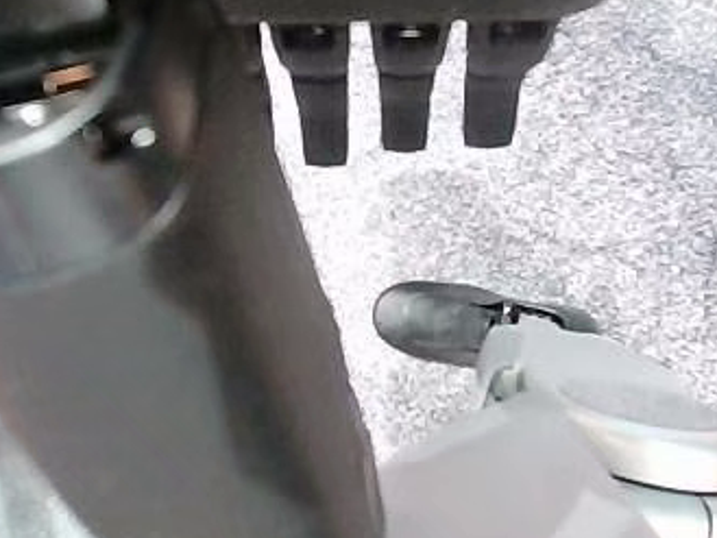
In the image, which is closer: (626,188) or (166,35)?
(166,35)

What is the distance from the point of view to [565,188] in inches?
22.14

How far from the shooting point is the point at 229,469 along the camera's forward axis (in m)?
0.072

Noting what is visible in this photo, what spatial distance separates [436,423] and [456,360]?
0.184 ft

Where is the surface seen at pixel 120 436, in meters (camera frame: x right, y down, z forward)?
(-0.023, 0.016, 0.066)

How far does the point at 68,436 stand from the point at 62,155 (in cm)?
3.1

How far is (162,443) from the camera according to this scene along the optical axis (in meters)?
0.067

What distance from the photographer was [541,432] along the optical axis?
172mm

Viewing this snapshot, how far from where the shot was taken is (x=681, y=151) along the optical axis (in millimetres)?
547

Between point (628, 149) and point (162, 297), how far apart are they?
56.5 cm

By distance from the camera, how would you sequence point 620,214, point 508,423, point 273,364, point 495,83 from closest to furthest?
point 273,364
point 495,83
point 508,423
point 620,214

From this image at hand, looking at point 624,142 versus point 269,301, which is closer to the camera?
point 269,301

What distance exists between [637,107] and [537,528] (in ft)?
1.680

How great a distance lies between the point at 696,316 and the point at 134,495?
54.9cm

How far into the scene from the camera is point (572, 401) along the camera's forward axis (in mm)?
228

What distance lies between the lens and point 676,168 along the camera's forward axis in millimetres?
547

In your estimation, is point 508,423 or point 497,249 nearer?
point 508,423

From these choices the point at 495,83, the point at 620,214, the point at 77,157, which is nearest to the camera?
the point at 77,157

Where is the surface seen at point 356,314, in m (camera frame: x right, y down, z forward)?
(-0.003, 0.039, 0.587)

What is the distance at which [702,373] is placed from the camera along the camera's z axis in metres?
0.532

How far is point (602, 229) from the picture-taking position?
21.82 inches

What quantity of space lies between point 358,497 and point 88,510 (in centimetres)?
3.3

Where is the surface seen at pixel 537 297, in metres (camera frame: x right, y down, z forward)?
(0.150, 0.023, 0.561)
